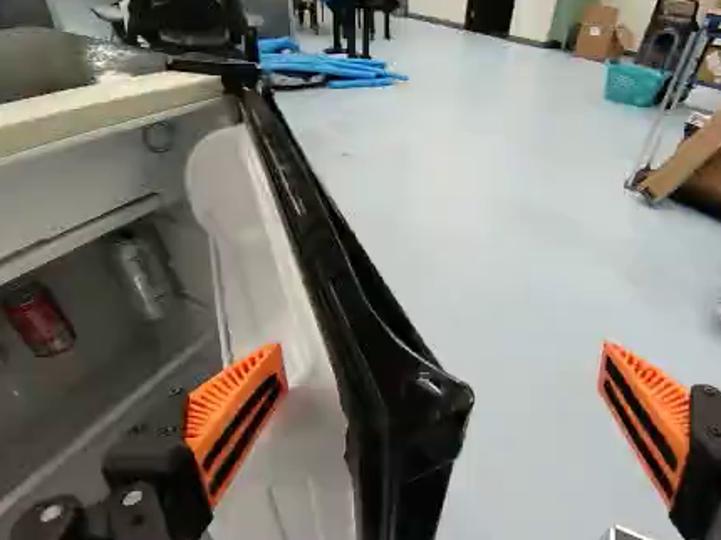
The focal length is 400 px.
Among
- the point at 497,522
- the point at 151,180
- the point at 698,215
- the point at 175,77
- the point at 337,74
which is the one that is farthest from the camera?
the point at 337,74

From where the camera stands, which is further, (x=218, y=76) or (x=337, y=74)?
(x=337, y=74)

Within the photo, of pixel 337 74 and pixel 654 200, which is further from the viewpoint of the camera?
pixel 337 74

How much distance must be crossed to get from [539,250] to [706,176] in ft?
3.725

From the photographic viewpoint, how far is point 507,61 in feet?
15.796

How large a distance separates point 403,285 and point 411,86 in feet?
9.099

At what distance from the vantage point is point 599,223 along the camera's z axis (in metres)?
1.742

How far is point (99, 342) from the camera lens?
74.9cm

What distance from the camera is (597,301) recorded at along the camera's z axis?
1.317 meters

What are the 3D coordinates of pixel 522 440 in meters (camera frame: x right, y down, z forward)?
(0.392, 0.416, 0.923)

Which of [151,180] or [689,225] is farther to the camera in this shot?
[689,225]

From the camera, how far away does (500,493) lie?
0.828 m

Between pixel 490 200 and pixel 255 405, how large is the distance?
6.213 feet

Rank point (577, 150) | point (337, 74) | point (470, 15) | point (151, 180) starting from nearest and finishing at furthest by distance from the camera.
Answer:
point (151, 180) < point (577, 150) < point (337, 74) < point (470, 15)

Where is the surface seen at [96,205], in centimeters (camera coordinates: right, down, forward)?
(-27.9, -7.0, 49.2)

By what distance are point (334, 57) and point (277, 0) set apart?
684mm

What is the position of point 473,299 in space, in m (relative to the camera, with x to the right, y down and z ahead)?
(0.382, 0.099, 1.310)

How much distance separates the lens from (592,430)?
931 mm

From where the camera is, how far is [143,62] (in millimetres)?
474

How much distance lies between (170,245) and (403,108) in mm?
2674

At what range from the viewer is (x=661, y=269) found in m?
1.469

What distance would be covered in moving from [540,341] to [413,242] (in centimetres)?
63.7

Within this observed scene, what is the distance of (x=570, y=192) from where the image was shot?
2.001 metres
